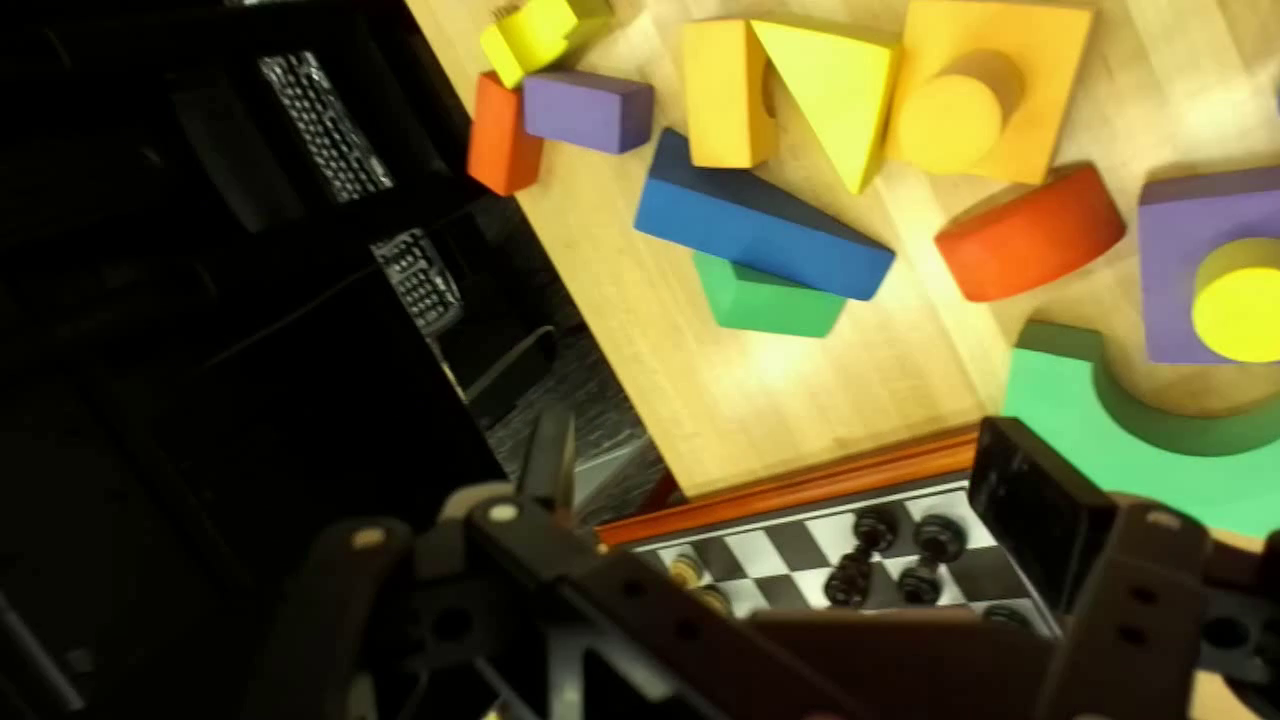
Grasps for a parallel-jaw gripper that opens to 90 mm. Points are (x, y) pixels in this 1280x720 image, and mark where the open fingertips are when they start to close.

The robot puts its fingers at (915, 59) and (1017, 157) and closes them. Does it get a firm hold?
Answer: Yes

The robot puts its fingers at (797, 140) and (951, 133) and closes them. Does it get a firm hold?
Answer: No

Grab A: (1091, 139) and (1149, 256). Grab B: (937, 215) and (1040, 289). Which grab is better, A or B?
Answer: B

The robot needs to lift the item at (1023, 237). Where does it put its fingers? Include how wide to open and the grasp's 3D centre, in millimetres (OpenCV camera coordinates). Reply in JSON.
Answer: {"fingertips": [[997, 184], [1052, 286]], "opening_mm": 60, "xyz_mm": [193, -63, 369]}

